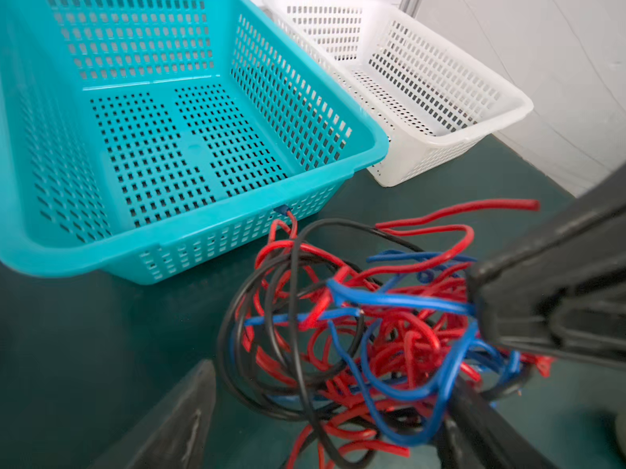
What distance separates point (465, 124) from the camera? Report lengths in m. 0.425
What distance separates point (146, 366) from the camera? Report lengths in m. 0.202
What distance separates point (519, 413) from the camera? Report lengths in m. 0.233
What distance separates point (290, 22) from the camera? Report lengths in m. 0.335
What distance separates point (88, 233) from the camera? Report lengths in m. 0.192
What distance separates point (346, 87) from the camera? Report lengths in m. 0.289
